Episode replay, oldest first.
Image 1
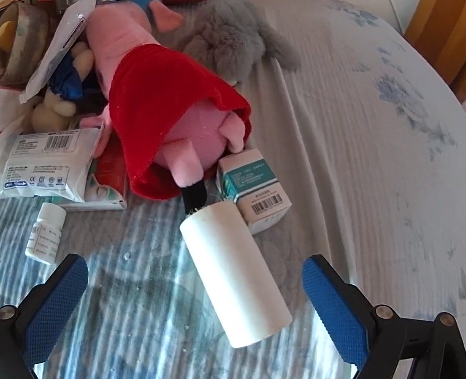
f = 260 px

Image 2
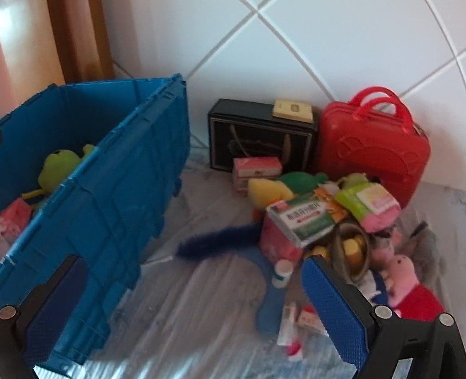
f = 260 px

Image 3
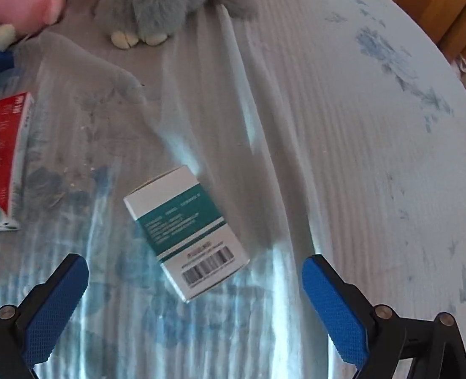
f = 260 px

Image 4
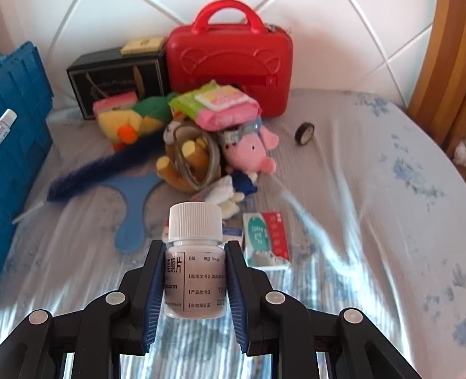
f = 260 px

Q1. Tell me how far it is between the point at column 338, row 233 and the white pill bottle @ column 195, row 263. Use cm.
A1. ~41.1 cm

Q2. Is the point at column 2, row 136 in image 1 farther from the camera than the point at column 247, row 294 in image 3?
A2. yes

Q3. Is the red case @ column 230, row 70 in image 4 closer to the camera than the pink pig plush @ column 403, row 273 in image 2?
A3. no

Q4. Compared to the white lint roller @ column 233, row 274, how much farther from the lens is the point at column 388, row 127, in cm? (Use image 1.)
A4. ~14.1 cm

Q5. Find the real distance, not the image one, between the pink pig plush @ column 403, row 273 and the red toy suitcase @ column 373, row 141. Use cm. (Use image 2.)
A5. ~28.9 cm

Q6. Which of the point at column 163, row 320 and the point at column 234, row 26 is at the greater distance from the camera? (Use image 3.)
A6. the point at column 234, row 26

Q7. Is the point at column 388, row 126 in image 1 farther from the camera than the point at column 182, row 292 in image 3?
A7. yes

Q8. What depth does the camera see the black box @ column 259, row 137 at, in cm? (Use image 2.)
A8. ~65.0 cm

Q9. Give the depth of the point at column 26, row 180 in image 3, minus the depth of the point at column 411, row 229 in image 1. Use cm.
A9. -10.0 cm

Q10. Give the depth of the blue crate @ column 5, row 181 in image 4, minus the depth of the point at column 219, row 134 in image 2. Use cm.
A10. -33.3 cm

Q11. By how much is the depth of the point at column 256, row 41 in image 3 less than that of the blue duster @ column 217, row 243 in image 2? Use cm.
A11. 32.1 cm

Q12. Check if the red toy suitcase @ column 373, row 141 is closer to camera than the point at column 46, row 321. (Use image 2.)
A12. no

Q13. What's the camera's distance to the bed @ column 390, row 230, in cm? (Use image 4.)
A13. ~46.5 cm

